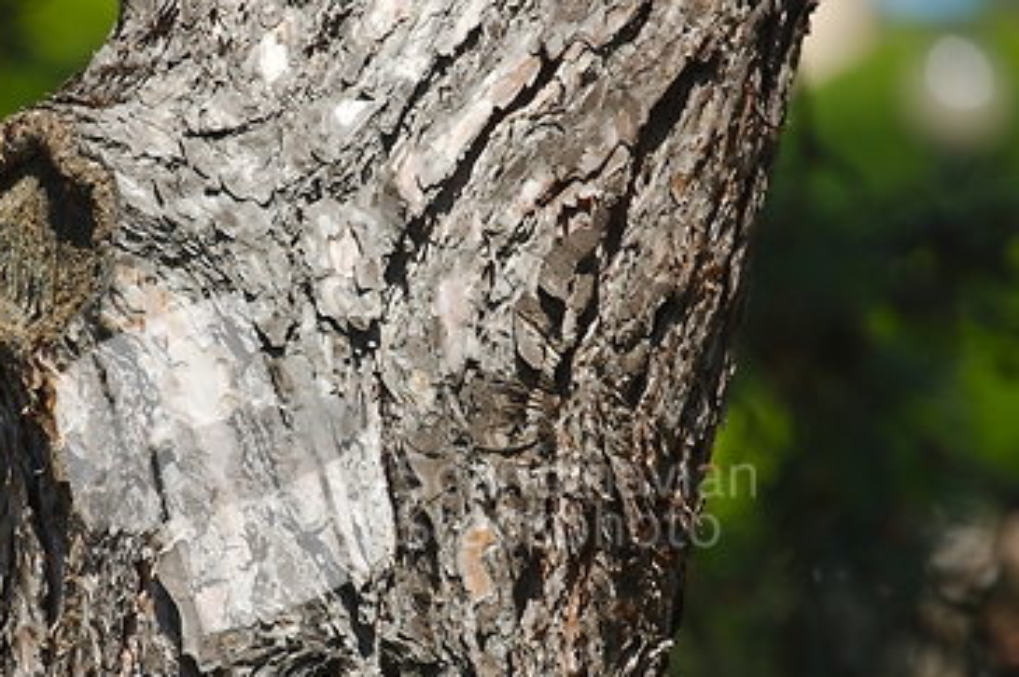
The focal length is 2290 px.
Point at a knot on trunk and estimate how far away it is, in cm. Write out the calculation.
Pixel: (32, 233)
Edge pixels: (12, 348), (48, 113)
Apparent size = √((48 − 12)² + (348 − 113)²) = 238 px
Actual size ≈ 8.5 cm
Distance = focal length × actual size / apparent size = 2290 × 8.5 / 238 = 81.8 cm
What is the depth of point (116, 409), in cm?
79.3
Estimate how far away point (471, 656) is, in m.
0.797
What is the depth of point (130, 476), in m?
0.793
